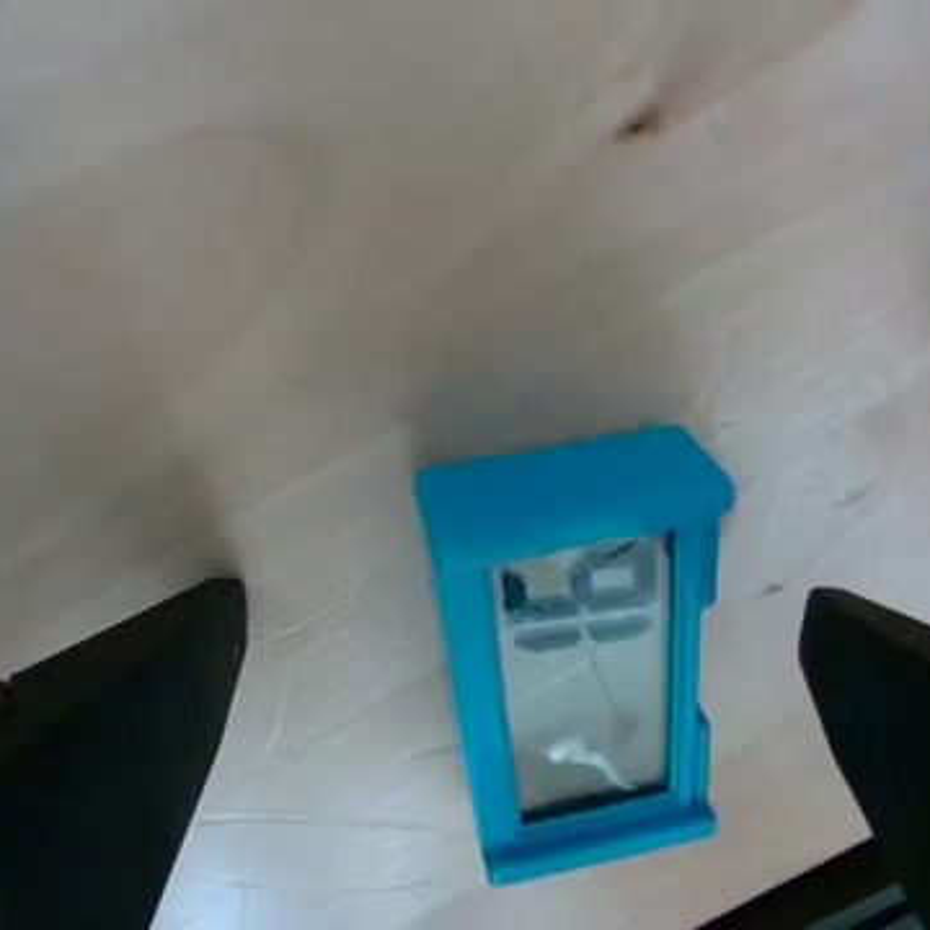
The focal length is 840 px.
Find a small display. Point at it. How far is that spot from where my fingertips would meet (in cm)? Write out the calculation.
Where the fingertips would meet: at (516, 619), depth ~ 11.0 cm
Small display: at (582, 598), depth ~ 10.4 cm
Ahead = object depth - fingertip depth = 10.4 - 11.0 = -0.6 cm
Right of the fingertips ~ 0.8 cm
Down from the fingertips ~ -0.4 cm
Distance = sqrt(ahead**2 + right**2 + down**2) = sqrt((-0.6)**2 + 0.8**2 + (-0.4)**2) = 1.1 cm
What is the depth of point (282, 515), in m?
0.10
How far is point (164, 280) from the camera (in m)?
0.09
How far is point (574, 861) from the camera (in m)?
0.12
